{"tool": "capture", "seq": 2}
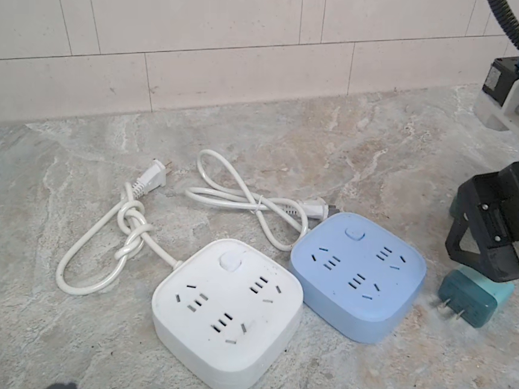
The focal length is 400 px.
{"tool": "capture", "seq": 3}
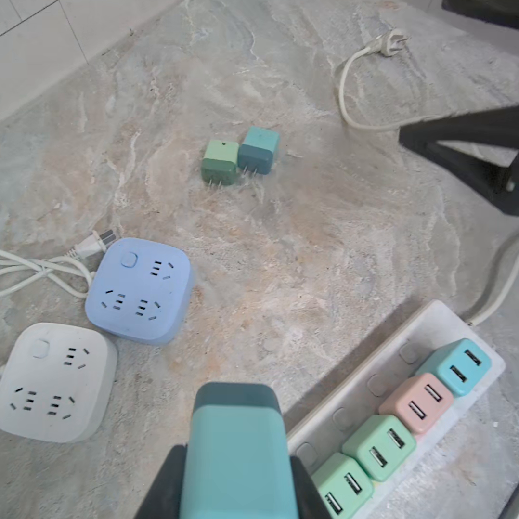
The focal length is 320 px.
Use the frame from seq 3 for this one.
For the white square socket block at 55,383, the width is 4 in.
